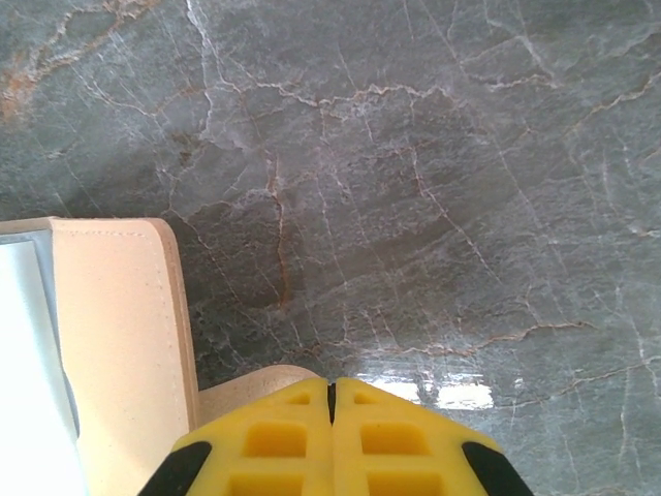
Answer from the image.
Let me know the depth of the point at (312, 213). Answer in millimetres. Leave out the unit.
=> 111
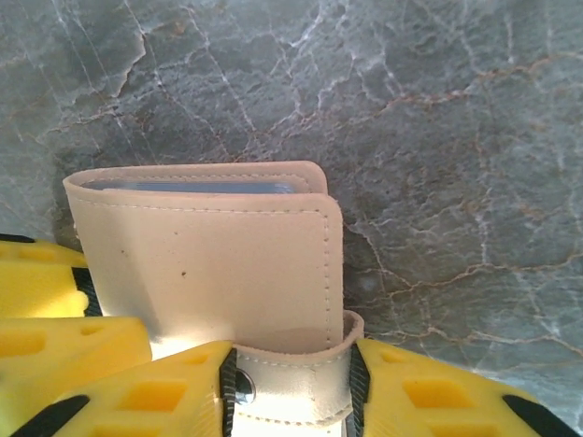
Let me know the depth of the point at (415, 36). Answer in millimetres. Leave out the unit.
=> 69
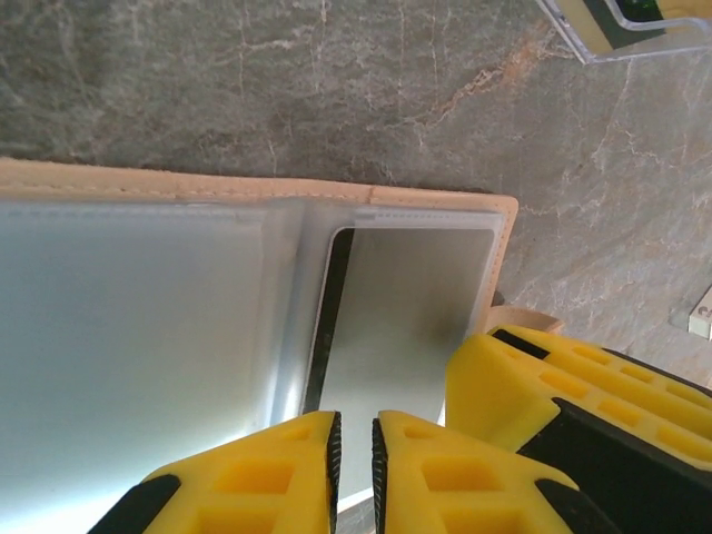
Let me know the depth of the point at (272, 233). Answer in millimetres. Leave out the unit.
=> 89
